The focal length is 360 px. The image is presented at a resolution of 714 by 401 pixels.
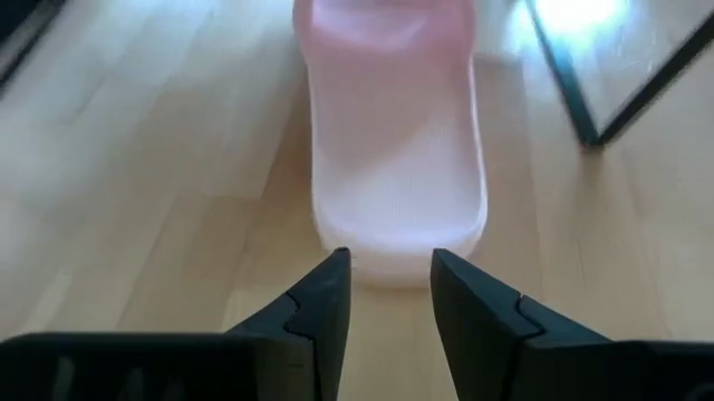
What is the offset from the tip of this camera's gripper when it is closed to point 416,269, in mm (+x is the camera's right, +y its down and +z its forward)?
(16, 11, 55)

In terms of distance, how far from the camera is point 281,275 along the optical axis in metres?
0.17

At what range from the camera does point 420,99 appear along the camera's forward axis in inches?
8.08

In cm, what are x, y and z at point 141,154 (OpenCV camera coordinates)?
(-13.1, -3.0, 21.5)

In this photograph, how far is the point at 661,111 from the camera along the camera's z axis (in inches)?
8.11

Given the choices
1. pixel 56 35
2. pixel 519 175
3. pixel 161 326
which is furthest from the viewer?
pixel 56 35

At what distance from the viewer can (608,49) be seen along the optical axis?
0.772 ft

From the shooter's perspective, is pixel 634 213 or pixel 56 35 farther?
pixel 56 35

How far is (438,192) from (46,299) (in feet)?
0.65

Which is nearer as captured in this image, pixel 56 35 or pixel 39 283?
pixel 39 283

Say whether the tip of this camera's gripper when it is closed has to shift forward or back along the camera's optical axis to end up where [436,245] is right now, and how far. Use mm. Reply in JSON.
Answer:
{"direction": "forward", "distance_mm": 57}

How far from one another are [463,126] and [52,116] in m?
0.26

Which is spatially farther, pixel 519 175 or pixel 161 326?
pixel 519 175

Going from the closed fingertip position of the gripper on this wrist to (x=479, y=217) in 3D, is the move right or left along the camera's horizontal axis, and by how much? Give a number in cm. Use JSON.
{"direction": "right", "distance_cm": 4.7}

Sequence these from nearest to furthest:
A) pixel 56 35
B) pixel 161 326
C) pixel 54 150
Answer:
1. pixel 161 326
2. pixel 54 150
3. pixel 56 35

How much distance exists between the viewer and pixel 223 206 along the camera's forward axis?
19.2 cm

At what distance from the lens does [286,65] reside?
0.812ft

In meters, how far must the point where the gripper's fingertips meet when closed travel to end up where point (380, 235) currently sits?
0.06

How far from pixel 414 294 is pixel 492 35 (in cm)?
19.5

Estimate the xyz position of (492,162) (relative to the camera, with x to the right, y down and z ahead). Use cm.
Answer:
(7.2, -2.3, 19.6)

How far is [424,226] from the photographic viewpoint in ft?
0.56

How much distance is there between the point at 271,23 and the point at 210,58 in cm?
5.4

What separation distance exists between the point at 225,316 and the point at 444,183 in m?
0.12

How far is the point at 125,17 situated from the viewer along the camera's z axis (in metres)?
0.29

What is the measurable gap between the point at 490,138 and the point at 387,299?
109mm

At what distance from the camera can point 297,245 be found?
17.8 centimetres

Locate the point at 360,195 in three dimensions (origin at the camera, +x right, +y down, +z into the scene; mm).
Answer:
(0, -4, 181)
